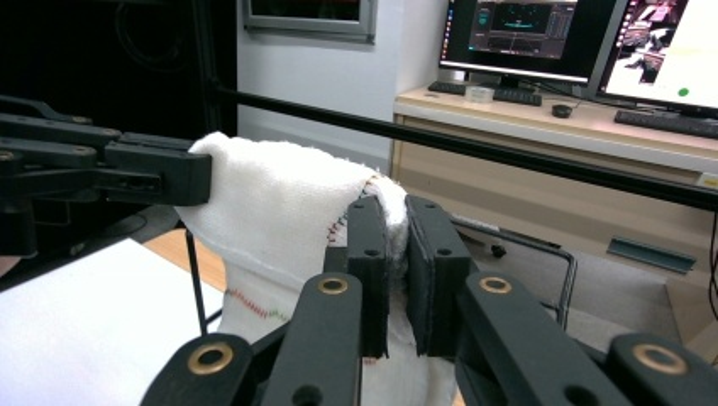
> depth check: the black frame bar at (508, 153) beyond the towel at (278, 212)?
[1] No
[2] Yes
2
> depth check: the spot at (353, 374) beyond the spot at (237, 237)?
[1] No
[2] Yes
1
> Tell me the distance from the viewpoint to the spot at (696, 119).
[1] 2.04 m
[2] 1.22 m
2
